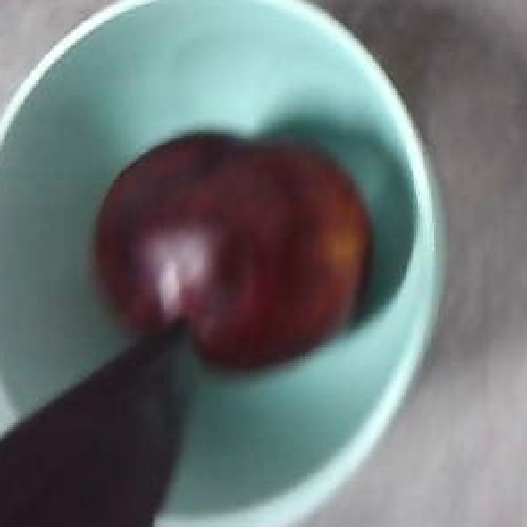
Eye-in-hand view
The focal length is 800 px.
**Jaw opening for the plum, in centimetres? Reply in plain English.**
The span of the plum from edge to edge is 6.6 centimetres.

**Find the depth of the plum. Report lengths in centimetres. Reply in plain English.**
From the viewpoint of this photo, the plum is 17.2 centimetres away.

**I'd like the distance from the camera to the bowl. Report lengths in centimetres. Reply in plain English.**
From the viewpoint of this photo, the bowl is 20.1 centimetres away.

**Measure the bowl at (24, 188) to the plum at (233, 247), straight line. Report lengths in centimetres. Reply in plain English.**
The distance separating the bowl and the plum is roughly 6.5 centimetres.

